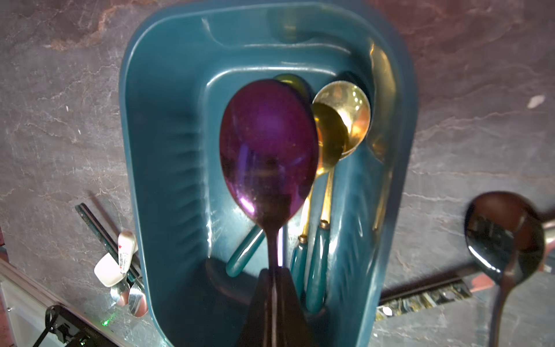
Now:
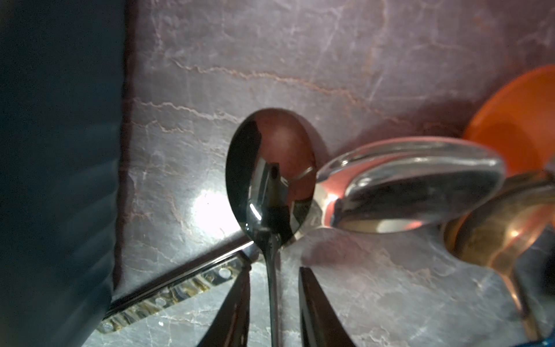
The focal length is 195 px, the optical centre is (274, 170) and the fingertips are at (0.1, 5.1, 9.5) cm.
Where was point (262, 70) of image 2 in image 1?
[478, 170]
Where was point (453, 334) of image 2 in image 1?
out of view
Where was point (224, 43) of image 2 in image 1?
[449, 158]
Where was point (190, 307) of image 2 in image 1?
[403, 323]
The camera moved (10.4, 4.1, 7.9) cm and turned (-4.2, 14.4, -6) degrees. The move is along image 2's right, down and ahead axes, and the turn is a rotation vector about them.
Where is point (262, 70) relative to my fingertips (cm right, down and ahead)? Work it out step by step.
Same point in image 1: (478, 170)
Lens distortion: small
Without the rotation = (478, 170) rotated by (4.2, -14.4, 6) degrees = (395, 172)
Disparity in x = 395 − 262 = 133 px
Pixels from centre = 395 − 274 = 121 px
Depth = (focal length × move right − pixels from centre × move ahead) / disparity = (195 × 10.4 − 121 × 7.9) / 133 = (2028 − 955.9) / 133 = 1072.1 / 133 = 8.1 cm
Right of the camera ≈ -0.5 cm
Down from the camera ≈ -3.8 cm
Offset = (right, down, depth) − fingertips = (-0.5, -3.8, 8.1) − (0.1, 5.1, 9.5) = (-0.6, -8.9, -1.4) cm
Between the fingers? no
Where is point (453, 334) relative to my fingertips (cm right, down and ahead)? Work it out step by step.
Same point in image 1: out of view, so can't triangulate
Estimated depth ≈ 10.8 cm
Right of the camera ≈ 9.9 cm
Down from the camera ≈ 8.5 cm
Offset = (right, down, depth) − fingertips = (9.9, 8.5, 10.8) − (0.1, 5.1, 9.5) = (9.8, 3.4, 1.3) cm
Between the fingers? no
